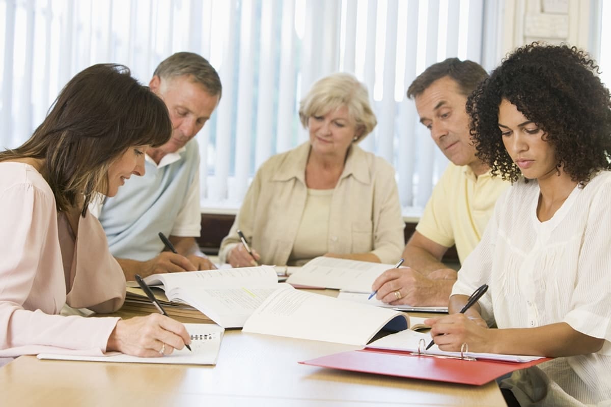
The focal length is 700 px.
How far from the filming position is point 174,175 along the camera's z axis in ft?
8.48

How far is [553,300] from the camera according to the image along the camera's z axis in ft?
4.84

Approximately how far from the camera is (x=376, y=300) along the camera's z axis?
1.82 meters

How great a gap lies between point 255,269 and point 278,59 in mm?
1832

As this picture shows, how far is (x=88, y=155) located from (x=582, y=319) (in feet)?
3.35

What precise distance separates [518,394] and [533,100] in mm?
624

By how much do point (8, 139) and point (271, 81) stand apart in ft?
4.42

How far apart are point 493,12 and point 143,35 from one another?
5.55 feet

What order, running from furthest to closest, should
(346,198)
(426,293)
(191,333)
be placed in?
(346,198) → (426,293) → (191,333)

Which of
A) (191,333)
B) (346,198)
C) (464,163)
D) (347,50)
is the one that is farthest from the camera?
(347,50)

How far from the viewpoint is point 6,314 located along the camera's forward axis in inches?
47.6

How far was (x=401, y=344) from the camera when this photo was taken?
4.30 ft

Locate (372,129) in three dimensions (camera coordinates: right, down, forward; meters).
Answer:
(0.29, -0.32, 2.99)

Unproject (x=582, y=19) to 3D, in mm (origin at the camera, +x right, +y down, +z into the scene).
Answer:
(1251, -832, 3146)

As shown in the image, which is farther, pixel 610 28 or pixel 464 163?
pixel 610 28

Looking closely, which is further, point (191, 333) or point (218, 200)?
point (218, 200)

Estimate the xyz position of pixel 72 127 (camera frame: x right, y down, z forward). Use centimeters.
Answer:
(-46, -15, 138)

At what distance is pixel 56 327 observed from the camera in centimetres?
122

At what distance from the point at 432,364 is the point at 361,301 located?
0.63m

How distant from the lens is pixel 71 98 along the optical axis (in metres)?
1.40

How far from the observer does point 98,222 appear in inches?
65.4

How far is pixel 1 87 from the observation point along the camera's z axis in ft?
11.4

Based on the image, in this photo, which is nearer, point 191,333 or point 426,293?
point 191,333
